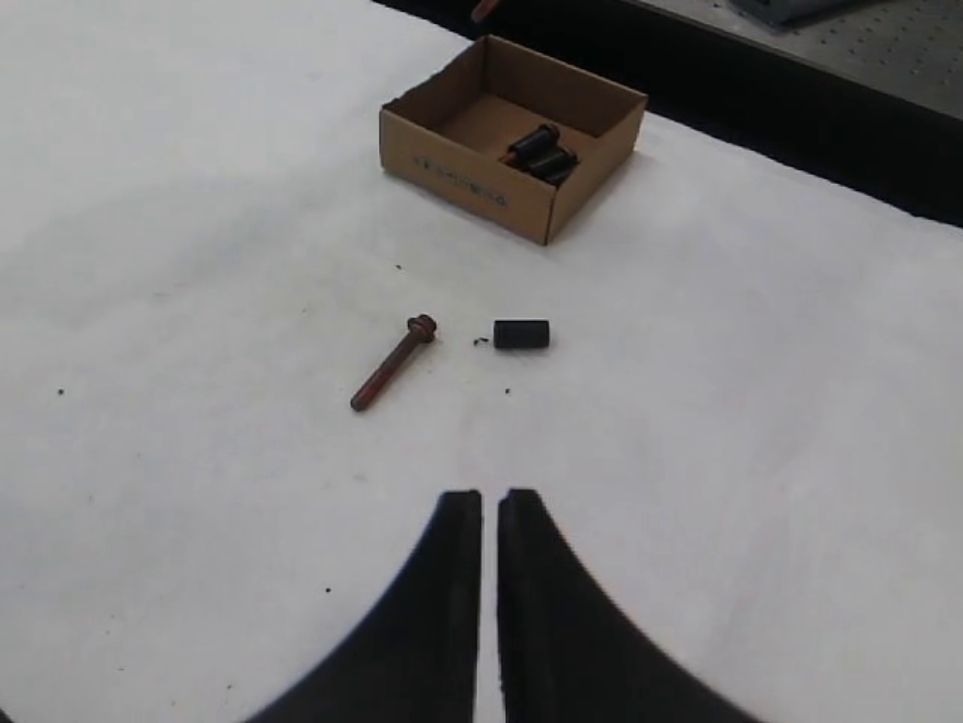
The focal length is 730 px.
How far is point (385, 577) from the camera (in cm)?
37.2
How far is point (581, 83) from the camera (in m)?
0.60
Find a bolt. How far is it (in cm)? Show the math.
Position in the image: (396, 363)
Edges: (351, 401), (432, 318)
Span in pixels = sqrt((432 - 351)^2 + (401 - 318)^2) = 116 px
Actual span ≈ 7.4 cm
Distance = focal length * actual span / span in pixels = 730 * 7.4 / 116 = 46.6 cm
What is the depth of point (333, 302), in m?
0.49
